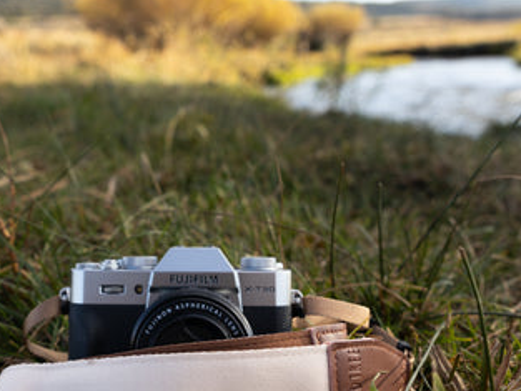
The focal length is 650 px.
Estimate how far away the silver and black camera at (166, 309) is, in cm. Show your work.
Edge pixels: (62, 309), (291, 278)
Real size ~ 12.8 cm
Size in the image = sqrt((291 - 62)**2 + (309 - 278)**2) = 231 px
Depth = focal length * real size / size in the image = 650 * 12.8 / 231 = 36.0 cm
